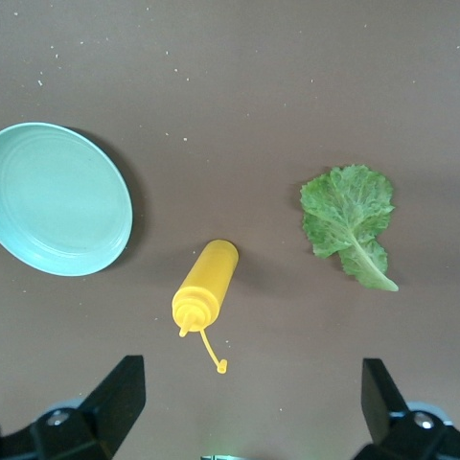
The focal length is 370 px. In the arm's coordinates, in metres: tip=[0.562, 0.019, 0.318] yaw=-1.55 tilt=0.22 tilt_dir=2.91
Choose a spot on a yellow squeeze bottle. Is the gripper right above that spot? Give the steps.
Yellow squeeze bottle: pixel (198, 297)
Where the gripper would land: (283, 195)
Error right in the image ≈ -0.078 m
Error up in the image ≈ -0.067 m
Image right, in the arm's axes = (cos(yaw), sin(yaw)) = (cos(-1.55), sin(-1.55)) = (0.021, -1.000)
Image up, in the arm's axes = (-sin(yaw), cos(yaw)) = (1.000, 0.021)
Move = error right × image right + error up × image up = -0.078 × (0.021, -1.000) + (-0.067) × (1.000, 0.021) = (-0.069, 0.077) m
Target = tip + move = (0.562, 0.019) + (-0.069, 0.077) = (0.493, 0.096) m
Length of the move = √((-0.069)² + 0.077²) = 0.103 m
Lined up (within 0.02 m)? 0.103 ≥ 0.02, so no
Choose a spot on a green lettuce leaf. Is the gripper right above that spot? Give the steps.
Green lettuce leaf: pixel (348, 208)
Where the gripper would land: (283, 195)
Error right in the image ≈ 0.078 m
Error up in the image ≈ -0.012 m
Image right, in the arm's axes = (cos(yaw), sin(yaw)) = (cos(-1.55), sin(-1.55)) = (0.021, -1.000)
Image up, in the arm's axes = (-sin(yaw), cos(yaw)) = (1.000, 0.021)
Move = error right × image right + error up × image up = 0.078 × (0.021, -1.000) + (-0.012) × (1.000, 0.021) = (-0.010, -0.078) m
Target = tip + move = (0.562, 0.019) + (-0.010, -0.078) = (0.552, -0.059) m
Length of the move = √((-0.010)² + (-0.078)²) = 0.079 m
Lined up (within 0.02 m)? 0.079 ≥ 0.02, so no
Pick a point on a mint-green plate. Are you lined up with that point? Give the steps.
Mint-green plate: pixel (54, 201)
Where the gripper would land: (283, 195)
Error right in the image ≈ -0.300 m
Error up in the image ≈ -0.007 m
Image right, in the arm's axes = (cos(yaw), sin(yaw)) = (cos(-1.55), sin(-1.55)) = (0.021, -1.000)
Image up, in the arm's axes = (-sin(yaw), cos(yaw)) = (1.000, 0.021)
Move = error right × image right + error up × image up = -0.300 × (0.021, -1.000) + (-0.007) × (1.000, 0.021) = (-0.013, 0.300) m
Target = tip + move = (0.562, 0.019) + (-0.013, 0.300) = (0.549, 0.319) m
Length of the move = √((-0.013)² + 0.300²) = 0.300 m
Lined up (within 0.02 m)? 0.300 ≥ 0.02, so no
